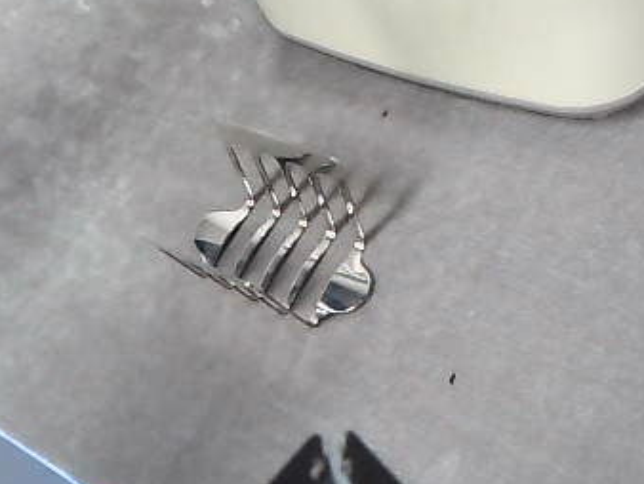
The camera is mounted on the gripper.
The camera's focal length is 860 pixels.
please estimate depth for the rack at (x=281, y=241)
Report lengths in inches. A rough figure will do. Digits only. 19
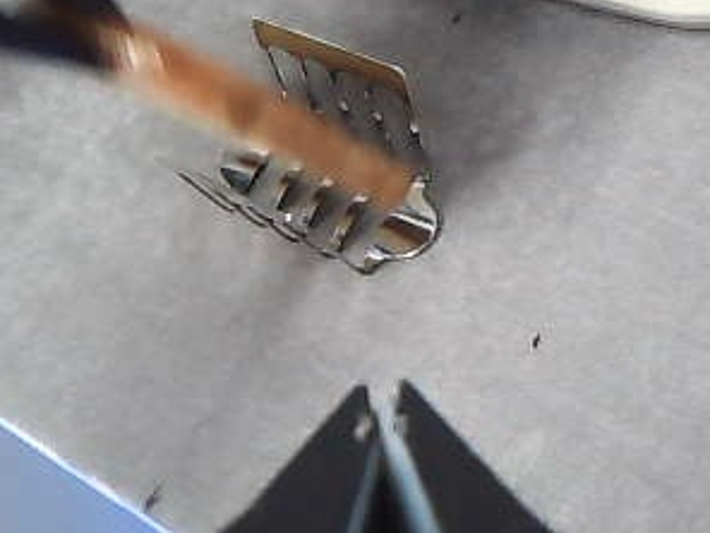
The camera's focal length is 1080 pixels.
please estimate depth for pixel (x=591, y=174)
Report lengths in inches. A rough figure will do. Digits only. 17
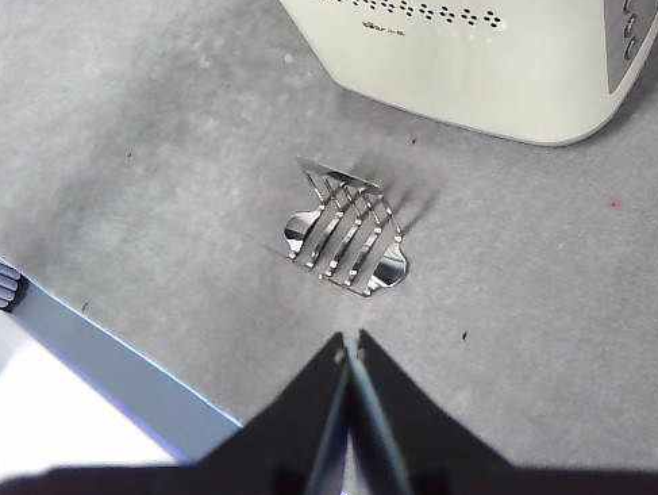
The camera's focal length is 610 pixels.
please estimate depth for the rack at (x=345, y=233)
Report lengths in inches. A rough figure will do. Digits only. 19
